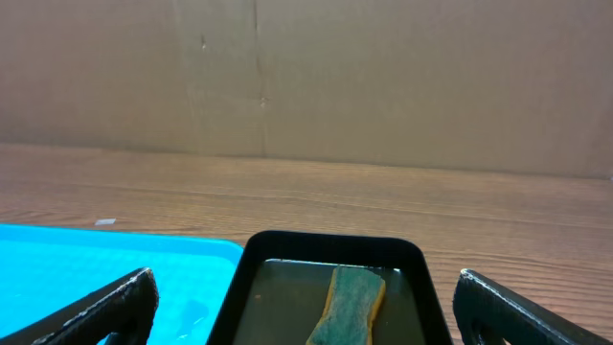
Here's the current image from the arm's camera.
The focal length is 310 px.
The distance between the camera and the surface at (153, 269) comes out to three hundred fifty-four millimetres.
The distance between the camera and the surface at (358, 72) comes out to five hundred sixty-two millimetres.
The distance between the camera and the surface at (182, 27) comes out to five hundred sixty-three millimetres.
